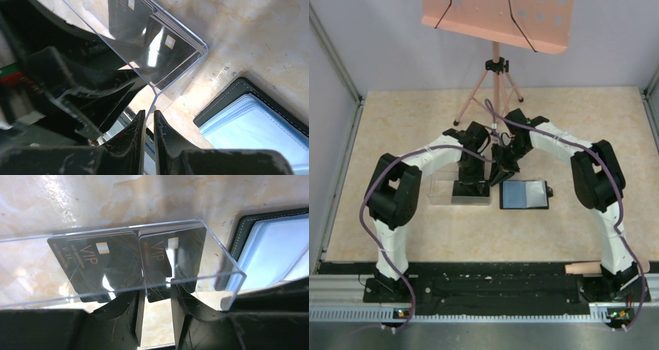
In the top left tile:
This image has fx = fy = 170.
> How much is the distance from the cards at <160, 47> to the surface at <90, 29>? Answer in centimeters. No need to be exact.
About 20 centimeters
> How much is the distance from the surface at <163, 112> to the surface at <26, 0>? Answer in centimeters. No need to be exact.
About 21 centimeters
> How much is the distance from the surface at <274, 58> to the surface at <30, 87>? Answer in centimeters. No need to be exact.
About 13 centimeters
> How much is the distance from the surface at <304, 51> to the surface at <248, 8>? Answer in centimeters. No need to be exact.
About 4 centimeters
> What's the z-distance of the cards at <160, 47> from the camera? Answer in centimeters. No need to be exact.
About 15 centimeters
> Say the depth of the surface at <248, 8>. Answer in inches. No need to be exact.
About 4 inches
